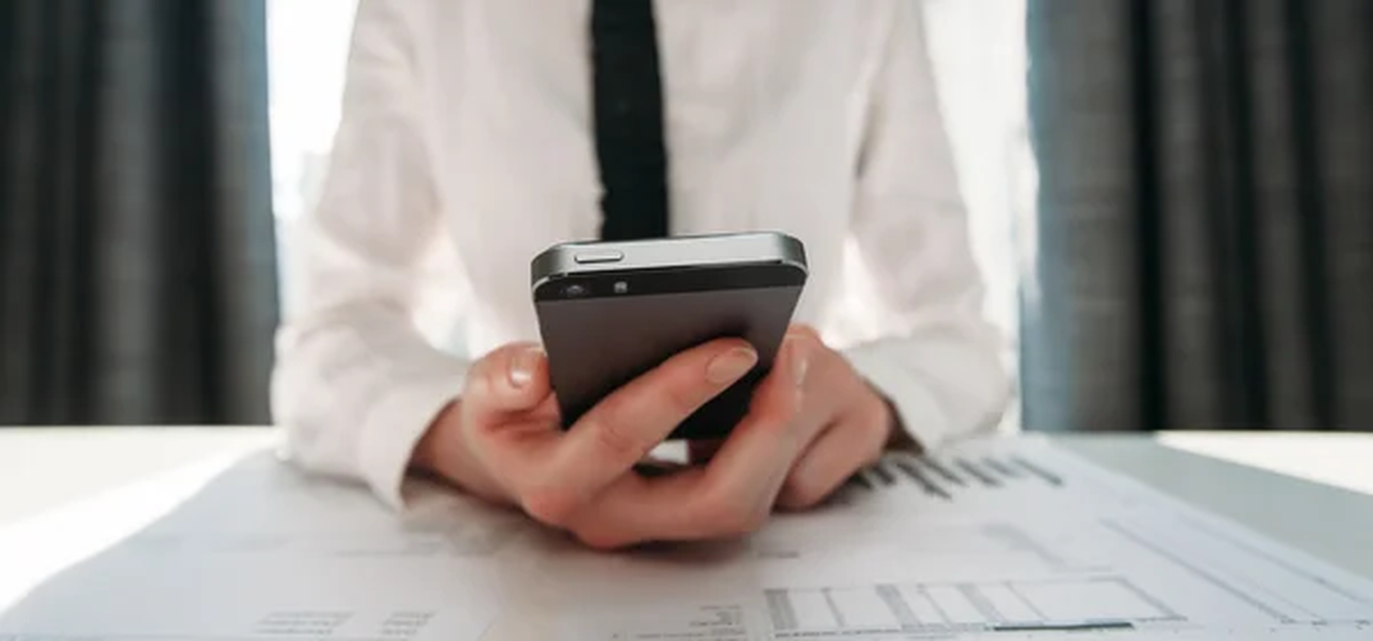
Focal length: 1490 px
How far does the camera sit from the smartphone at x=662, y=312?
I'd estimate 333 mm.
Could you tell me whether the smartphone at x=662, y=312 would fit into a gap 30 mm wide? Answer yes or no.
no
